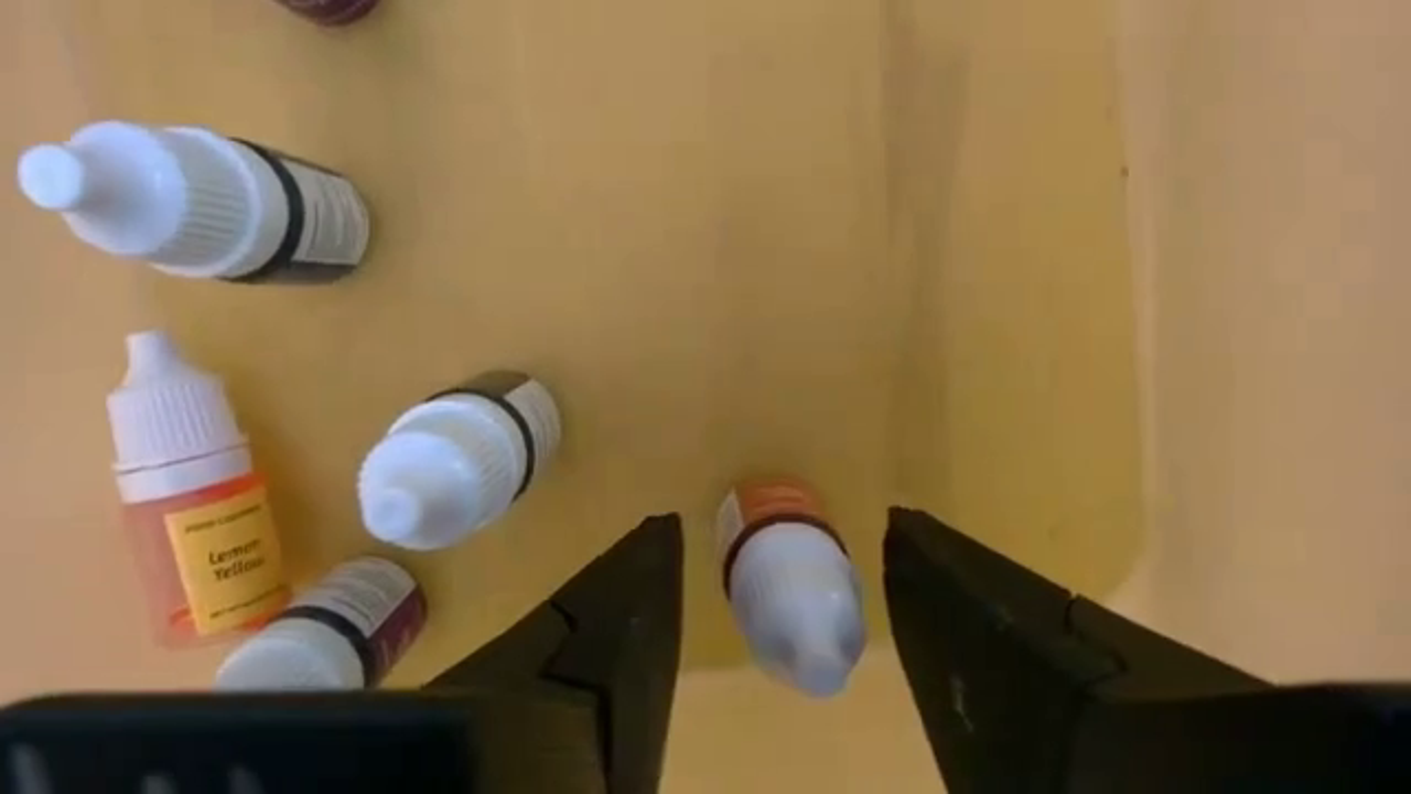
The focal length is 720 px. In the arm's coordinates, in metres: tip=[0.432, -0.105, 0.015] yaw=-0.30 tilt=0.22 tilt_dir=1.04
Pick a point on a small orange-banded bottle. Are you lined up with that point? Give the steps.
Small orange-banded bottle: pixel (199, 519)
Where the gripper would land: (777, 528)
Error right in the image: about -0.090 m
Error up in the image: about 0.000 m
Image right, in the arm's axes = (cos(yaw), sin(yaw)) = (cos(-0.30), sin(-0.30)) = (0.955, -0.296)
Image up, in the arm's axes = (-sin(yaw), cos(yaw)) = (0.296, 0.955)
Move = error right * image right + error up * image up = -0.090 * (0.955, -0.296) + 0.000 * (0.296, 0.955) = (-0.086, 0.027) m
New position = tip + move = (0.432, -0.105) + (-0.086, 0.027) = (0.346, -0.078) m
Distance to move = sqrt((-0.086)^2 + 0.027^2) = 0.090 m
Lined up (within 0.02 m)? 0.090 >= 0.02, so no
